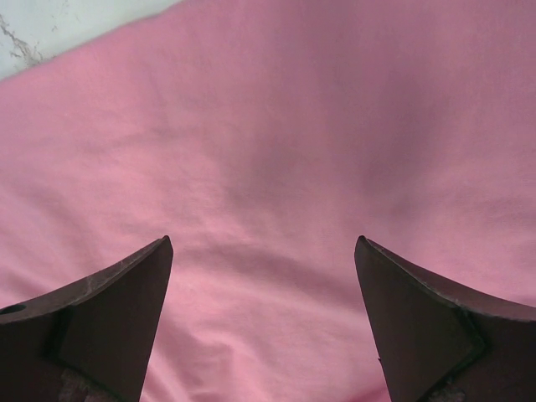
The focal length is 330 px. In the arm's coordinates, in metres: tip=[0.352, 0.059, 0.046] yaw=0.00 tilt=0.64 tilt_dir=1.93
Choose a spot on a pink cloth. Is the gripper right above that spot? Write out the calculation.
Pink cloth: at (263, 133)
Where the gripper would land: (279, 222)
Gap right in the picture ≈ -0.009 m
Gap up in the picture ≈ 0.049 m
Picture right, in the arm's axes = (cos(yaw), sin(yaw)) = (cos(0.00), sin(0.00)) = (1.000, 0.000)
Picture up, in the arm's axes = (-sin(yaw), cos(yaw)) = (0.000, 1.000)
Move = gap right × picture right + gap up × picture up = -0.009 × (1.000, 0.000) + 0.049 × (0.000, 1.000) = (-0.009, 0.049) m
New position = tip + move = (0.352, 0.059) + (-0.009, 0.049) = (0.343, 0.108) m
Distance to move = √((-0.009)² + 0.049²) = 0.050 m
Lined up (within 0.02 m)? 0.050 ≥ 0.02, so no
